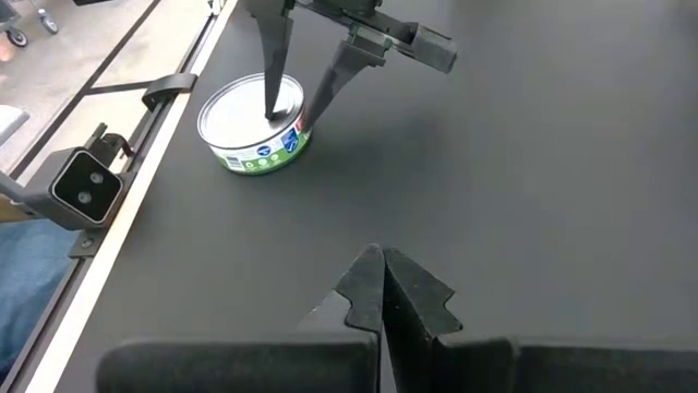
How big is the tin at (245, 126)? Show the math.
Real size ~ 7.9 cm
Edges: (200, 134), (303, 116)
Apparent size = sqrt((303 - 200)**2 + (134 - 116)**2) = 105 px
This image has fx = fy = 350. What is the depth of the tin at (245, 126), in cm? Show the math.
Depth = focal length * real size / apparent size = 350 * 7.9 / 105 = 26.3 cm
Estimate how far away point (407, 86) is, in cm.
30.6
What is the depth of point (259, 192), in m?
0.264
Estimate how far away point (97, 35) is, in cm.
245.6
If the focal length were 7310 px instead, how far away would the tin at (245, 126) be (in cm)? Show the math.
Depth = focal length * real size / apparent size = 7310 * 7.9 / 105 = 550.0 cm
